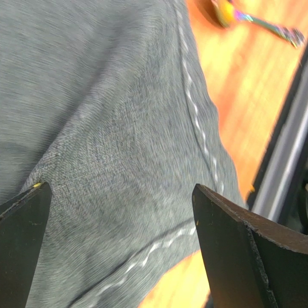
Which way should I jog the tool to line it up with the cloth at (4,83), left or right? left
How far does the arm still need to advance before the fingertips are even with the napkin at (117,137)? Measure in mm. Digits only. 43
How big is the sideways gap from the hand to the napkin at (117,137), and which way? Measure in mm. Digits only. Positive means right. -2
